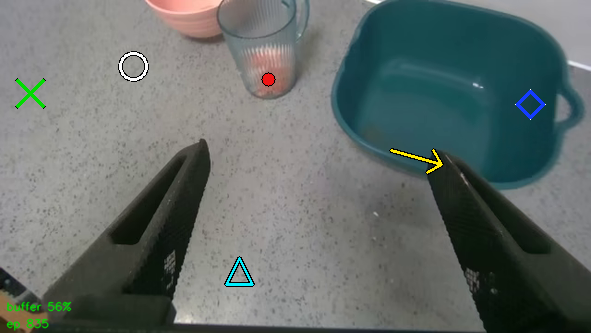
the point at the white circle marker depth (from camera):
44 cm
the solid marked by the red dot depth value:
35 cm
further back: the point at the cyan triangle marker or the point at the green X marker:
the point at the green X marker
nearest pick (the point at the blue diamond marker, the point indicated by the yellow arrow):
the point indicated by the yellow arrow
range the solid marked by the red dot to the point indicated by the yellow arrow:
27 cm
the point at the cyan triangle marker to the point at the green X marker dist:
41 cm
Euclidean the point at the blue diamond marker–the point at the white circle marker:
50 cm
